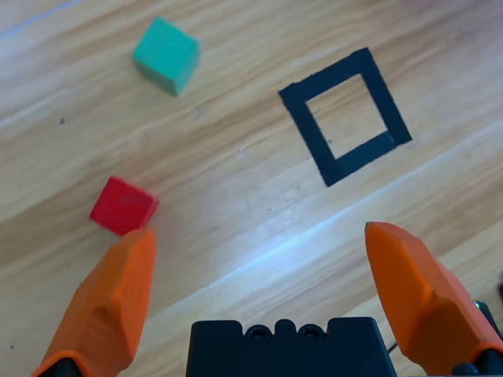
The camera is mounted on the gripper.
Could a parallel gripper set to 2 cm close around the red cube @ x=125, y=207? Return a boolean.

false

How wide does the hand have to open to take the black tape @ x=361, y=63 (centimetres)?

9.9 cm

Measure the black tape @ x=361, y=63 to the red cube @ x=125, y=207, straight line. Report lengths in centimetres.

26.3 cm

